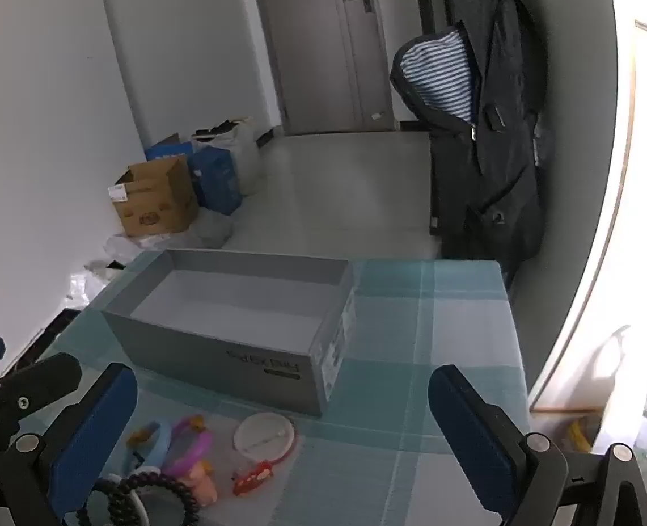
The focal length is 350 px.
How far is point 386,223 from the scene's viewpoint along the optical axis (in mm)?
1287

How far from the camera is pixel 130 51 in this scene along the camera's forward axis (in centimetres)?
111.4

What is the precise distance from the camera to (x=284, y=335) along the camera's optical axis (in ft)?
0.934

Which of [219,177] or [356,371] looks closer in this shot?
[356,371]

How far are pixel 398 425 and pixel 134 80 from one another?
1.560 meters

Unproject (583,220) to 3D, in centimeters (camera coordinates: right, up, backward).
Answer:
(29.9, 4.8, -31.5)

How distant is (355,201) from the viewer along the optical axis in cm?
147.6

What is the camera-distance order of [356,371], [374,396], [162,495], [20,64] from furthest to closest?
[20,64]
[356,371]
[374,396]
[162,495]

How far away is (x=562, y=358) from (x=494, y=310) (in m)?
0.237

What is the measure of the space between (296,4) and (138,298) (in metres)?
2.517

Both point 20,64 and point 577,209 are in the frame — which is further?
point 20,64

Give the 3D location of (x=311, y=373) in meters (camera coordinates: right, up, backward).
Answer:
(-0.006, -0.063, -0.193)

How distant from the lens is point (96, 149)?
1.033m

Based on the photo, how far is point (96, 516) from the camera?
0.484 ft

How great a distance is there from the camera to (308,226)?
134.9 centimetres

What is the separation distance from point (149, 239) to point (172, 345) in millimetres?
1046

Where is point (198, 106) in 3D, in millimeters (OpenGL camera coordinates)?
(-648, 844, -1651)

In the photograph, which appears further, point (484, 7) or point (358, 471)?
point (484, 7)

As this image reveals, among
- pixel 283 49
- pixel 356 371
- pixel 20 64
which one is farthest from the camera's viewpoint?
pixel 283 49

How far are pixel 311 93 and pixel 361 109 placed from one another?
390 millimetres

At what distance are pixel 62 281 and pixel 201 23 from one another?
156.3cm

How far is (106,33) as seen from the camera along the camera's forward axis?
3.109 feet

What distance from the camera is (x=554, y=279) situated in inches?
16.05
